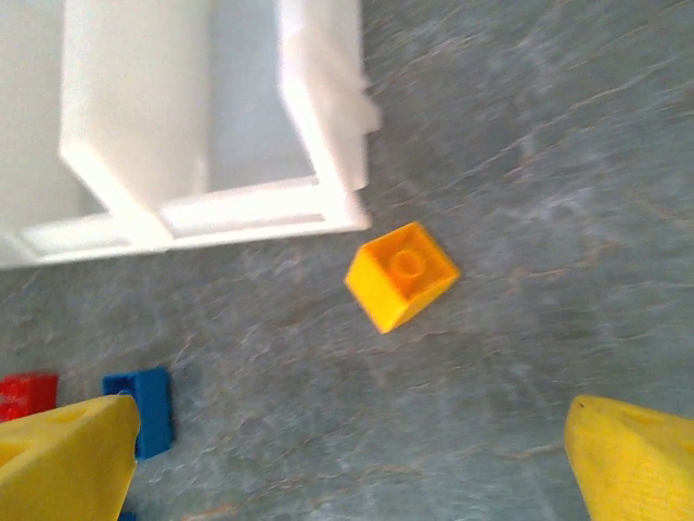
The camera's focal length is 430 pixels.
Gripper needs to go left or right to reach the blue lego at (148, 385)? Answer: Left.
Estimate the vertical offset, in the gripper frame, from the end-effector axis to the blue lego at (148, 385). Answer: 4.0in down.
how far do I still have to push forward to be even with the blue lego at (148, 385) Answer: Roughly 4.6in.
